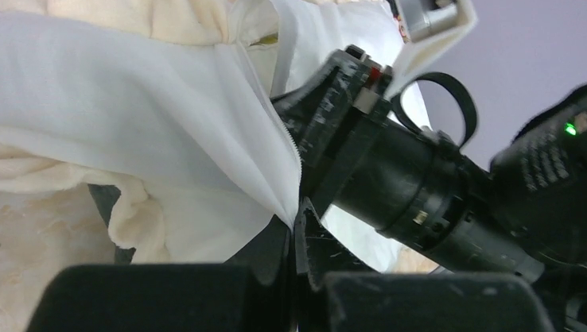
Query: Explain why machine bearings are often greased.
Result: Grease reduces friction and wear between the moving parts.
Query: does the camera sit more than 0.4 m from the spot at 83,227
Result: no
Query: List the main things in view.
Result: White cloth, fluffy cream fabric, black robot arm, black gripper fingers
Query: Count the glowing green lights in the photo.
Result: There is one glowing green light.
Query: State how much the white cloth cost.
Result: Can't tell from the photo
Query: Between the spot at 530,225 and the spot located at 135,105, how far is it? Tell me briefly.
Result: Roughly 0.200 m in a straight line.
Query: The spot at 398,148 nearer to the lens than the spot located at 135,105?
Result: yes
